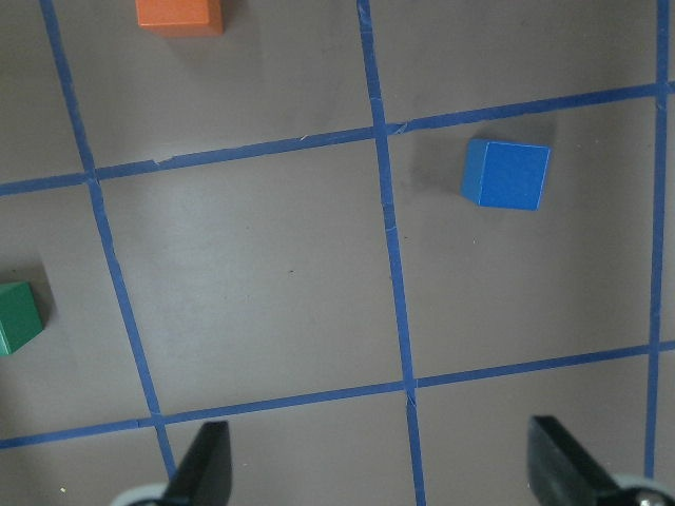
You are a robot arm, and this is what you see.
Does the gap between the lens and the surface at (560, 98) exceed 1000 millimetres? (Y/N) N
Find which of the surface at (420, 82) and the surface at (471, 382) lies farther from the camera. the surface at (471, 382)
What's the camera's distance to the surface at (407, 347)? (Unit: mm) 461 millimetres
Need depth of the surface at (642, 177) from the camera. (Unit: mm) 424 millimetres
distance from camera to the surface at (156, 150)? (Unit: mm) 407 millimetres
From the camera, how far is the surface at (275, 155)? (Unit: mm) 411 millimetres
